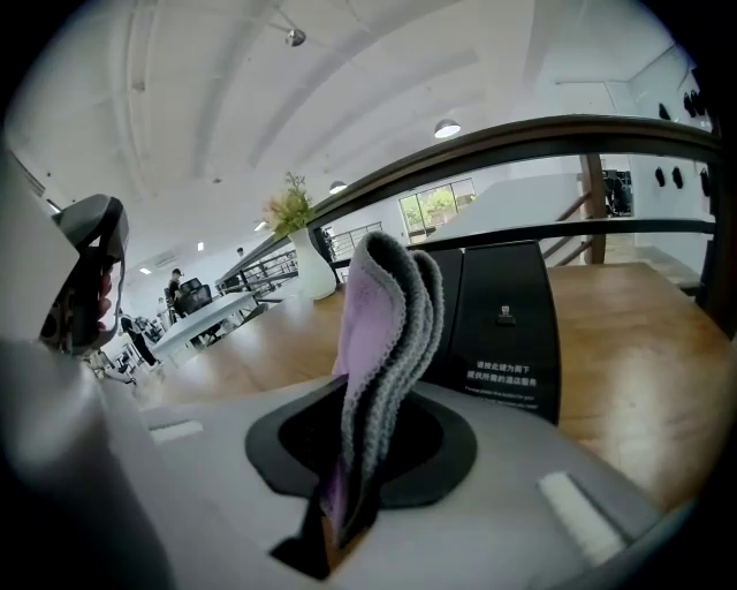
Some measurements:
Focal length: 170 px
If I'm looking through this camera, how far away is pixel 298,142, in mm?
3695 millimeters

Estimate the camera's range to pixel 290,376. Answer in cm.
24.5 centimeters

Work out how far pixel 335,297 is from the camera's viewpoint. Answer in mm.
511 millimeters

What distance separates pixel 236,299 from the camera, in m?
1.248 meters

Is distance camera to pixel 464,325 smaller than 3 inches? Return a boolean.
false

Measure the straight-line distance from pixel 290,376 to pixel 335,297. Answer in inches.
11.4 inches

